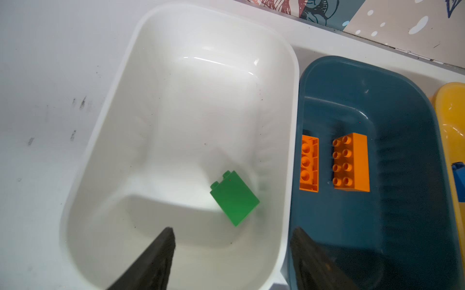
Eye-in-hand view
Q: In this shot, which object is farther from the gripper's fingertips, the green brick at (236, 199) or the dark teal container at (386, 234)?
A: dark teal container
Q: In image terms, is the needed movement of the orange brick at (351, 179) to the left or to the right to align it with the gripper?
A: left
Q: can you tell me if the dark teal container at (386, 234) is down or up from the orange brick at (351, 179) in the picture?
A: down
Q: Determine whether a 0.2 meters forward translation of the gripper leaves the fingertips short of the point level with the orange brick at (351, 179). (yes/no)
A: No
